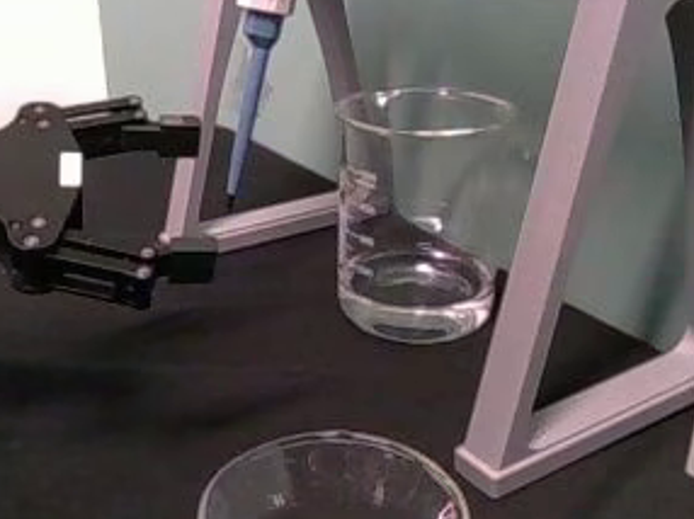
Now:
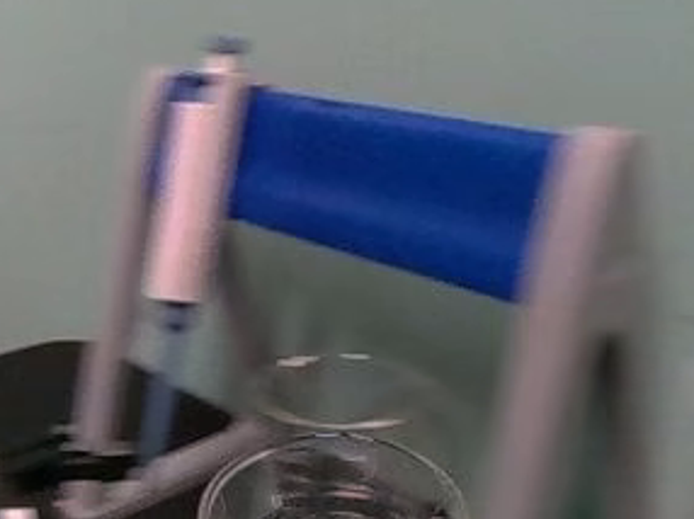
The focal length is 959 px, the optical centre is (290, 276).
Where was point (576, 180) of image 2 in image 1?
out of view
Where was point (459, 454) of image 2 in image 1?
hidden
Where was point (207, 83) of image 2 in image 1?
out of view
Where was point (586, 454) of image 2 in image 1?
[679, 192]
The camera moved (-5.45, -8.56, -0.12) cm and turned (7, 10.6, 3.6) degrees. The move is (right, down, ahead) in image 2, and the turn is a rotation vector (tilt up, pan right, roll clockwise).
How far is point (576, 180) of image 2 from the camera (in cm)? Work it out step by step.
Same point in image 1: out of view, so can't triangulate
Estimated depth ≈ 35.7 cm
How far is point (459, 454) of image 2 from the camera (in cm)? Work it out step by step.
Same point in image 1: hidden, so can't triangulate
Estimated depth ≈ 58.1 cm
